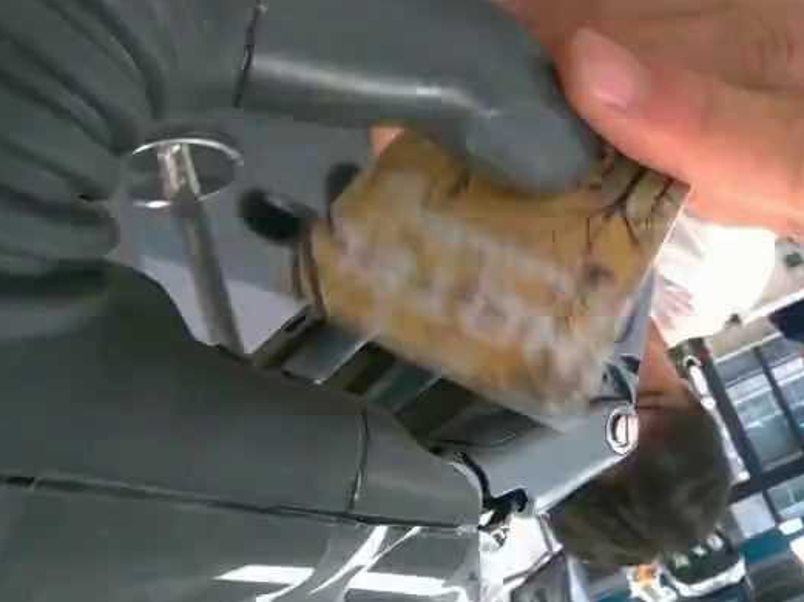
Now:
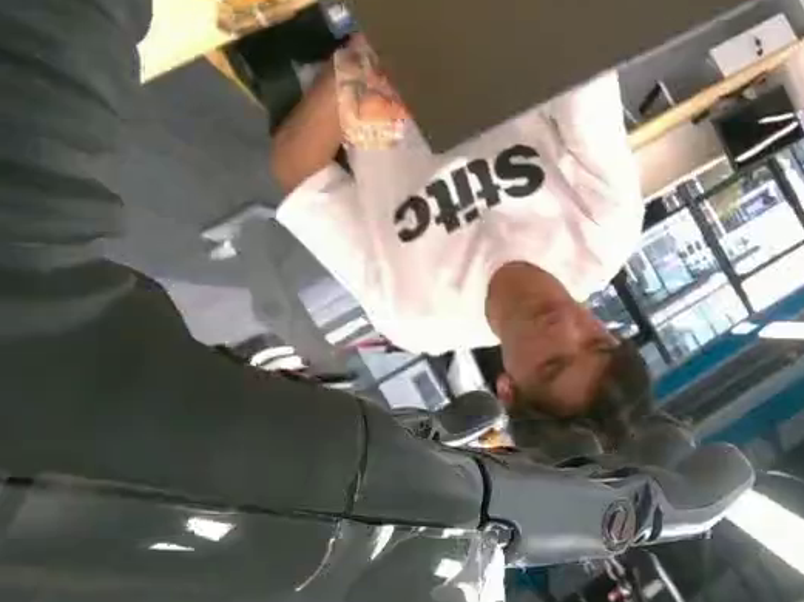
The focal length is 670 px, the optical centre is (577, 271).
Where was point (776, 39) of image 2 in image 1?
out of view
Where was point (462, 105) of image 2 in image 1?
out of view
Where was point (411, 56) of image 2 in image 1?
out of view
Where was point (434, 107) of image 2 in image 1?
out of view
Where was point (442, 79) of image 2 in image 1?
out of view
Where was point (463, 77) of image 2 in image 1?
out of view
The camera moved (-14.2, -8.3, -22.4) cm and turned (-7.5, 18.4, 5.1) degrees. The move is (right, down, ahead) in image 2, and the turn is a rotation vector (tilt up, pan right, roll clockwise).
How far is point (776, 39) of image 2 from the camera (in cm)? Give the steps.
Match in image 1: out of view, so can't triangulate
Estimated depth ≈ 292.7 cm
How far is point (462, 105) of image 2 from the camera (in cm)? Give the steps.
Match in image 1: out of view, so can't triangulate
Estimated depth ≈ 39.6 cm
